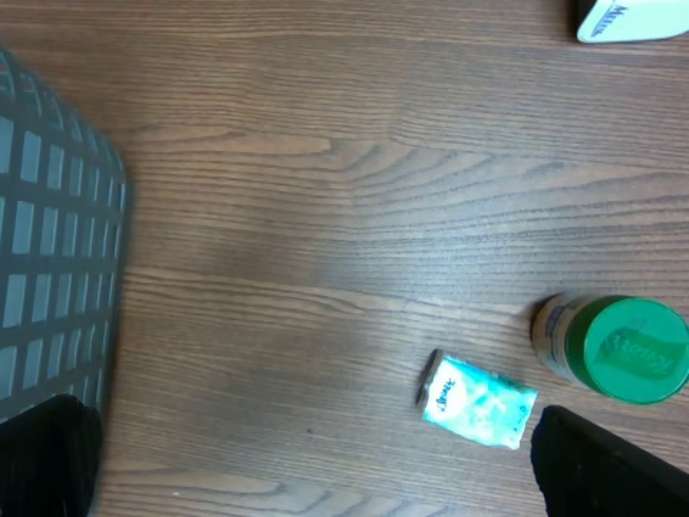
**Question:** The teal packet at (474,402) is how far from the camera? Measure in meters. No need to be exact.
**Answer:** It's about 0.34 m away.

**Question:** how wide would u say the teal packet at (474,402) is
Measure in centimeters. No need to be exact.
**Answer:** 5 cm wide.

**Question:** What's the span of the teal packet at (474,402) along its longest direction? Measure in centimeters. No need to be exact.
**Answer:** It's 8 cm long.

